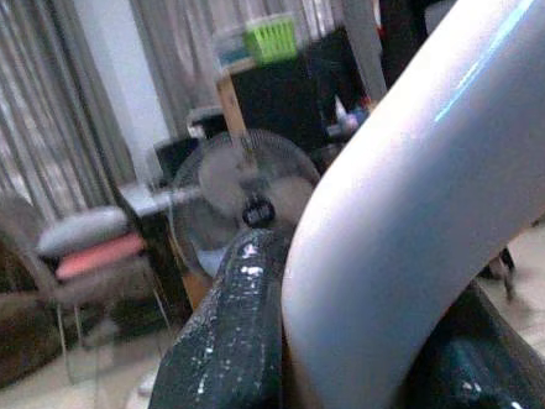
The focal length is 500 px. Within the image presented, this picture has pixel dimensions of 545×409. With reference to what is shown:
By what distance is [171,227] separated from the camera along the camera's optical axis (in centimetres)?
120.4

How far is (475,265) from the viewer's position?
0.199 ft

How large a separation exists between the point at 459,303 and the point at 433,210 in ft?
0.055

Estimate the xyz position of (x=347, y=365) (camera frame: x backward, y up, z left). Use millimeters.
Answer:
(-63, -20, -10)

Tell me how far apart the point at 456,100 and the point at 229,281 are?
1.46 inches

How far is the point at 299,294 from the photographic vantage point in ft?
0.210

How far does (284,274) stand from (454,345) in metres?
0.023

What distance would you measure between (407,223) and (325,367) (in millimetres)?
22

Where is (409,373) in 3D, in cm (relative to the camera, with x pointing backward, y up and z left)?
(-6.5, -2.2, -1.8)

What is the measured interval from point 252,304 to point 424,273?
21mm

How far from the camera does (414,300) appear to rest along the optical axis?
0.196 feet

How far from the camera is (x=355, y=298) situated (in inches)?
2.38

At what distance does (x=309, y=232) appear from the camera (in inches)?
2.57

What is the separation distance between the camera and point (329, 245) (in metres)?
0.062

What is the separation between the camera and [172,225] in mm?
1203

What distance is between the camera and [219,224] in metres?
1.235

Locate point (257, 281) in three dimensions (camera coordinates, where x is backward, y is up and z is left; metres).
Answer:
(-0.067, -0.010, 0.002)
